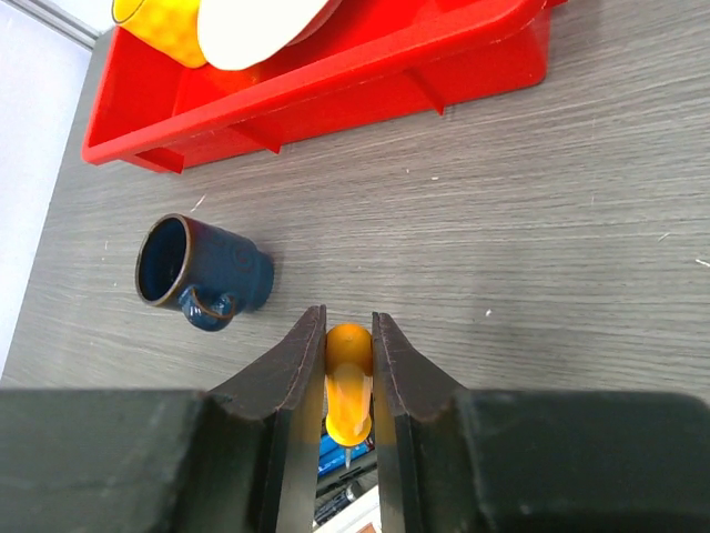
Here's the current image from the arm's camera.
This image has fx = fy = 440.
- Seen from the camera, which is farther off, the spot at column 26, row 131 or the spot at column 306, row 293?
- The spot at column 26, row 131.
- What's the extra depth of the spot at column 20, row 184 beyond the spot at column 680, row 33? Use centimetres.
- ~49.5 cm.
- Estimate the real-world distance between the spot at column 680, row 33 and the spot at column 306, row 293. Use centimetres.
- ~25.4 cm.
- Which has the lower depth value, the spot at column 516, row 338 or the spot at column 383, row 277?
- The spot at column 516, row 338.
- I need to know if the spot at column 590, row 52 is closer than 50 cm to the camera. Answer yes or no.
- Yes.
